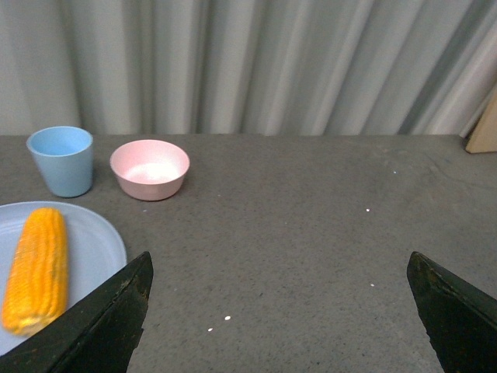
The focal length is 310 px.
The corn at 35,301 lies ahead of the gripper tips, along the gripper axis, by 4.5 inches.
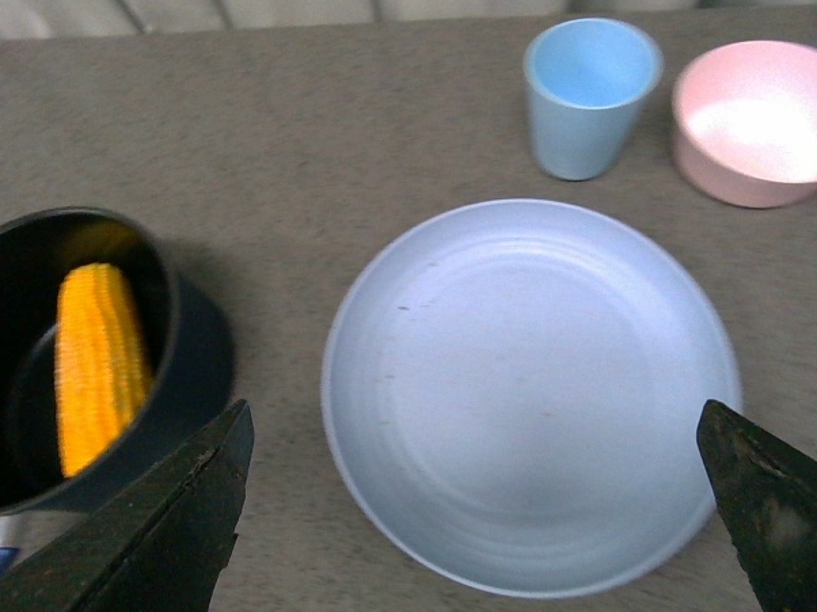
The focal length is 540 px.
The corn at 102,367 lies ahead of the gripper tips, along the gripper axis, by 6.8 inches.
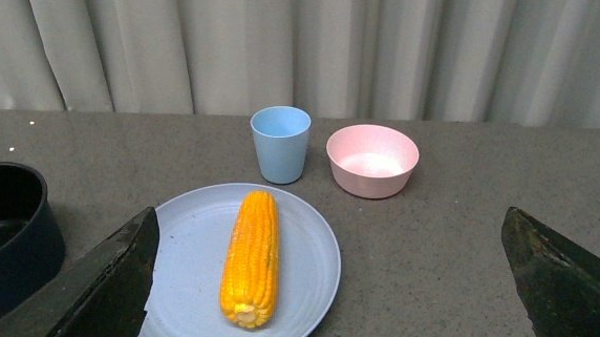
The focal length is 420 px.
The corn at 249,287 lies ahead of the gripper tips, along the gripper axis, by 6.4 inches.
